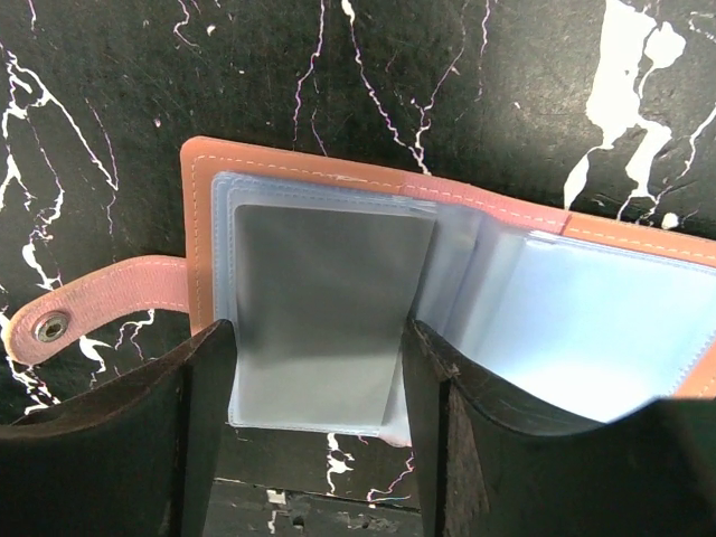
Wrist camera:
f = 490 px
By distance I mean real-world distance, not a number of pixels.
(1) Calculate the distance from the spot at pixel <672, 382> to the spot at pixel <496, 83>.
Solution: Taking depth into account, the spot at pixel <672, 382> and the spot at pixel <496, 83> are 10.4 cm apart.
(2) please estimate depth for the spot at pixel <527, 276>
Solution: By my estimate, the spot at pixel <527, 276> is 13.1 cm from the camera.
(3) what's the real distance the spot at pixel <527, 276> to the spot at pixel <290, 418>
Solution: A straight line from the spot at pixel <527, 276> to the spot at pixel <290, 418> would be 9.6 cm long.
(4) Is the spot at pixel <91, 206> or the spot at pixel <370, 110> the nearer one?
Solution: Between the spot at pixel <370, 110> and the spot at pixel <91, 206>, the nearer to the camera turns out to be the spot at pixel <370, 110>.
